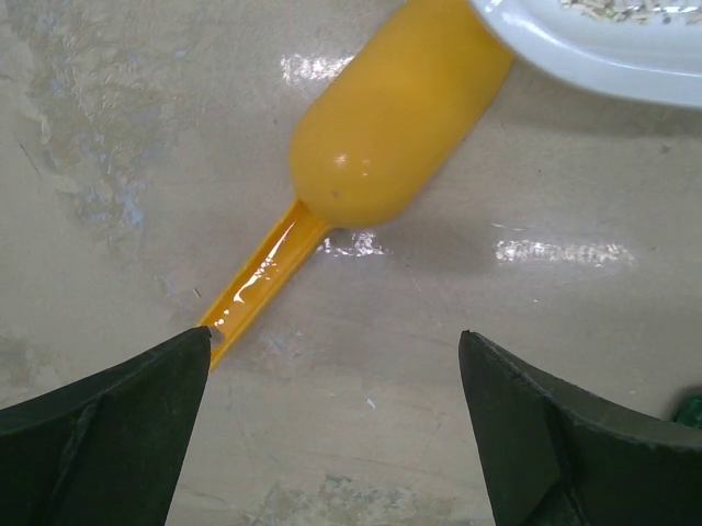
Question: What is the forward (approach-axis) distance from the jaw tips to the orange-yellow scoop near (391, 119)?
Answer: Roughly 68 millimeters ahead of the tips.

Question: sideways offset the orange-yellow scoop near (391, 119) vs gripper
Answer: That's 21 millimeters right.

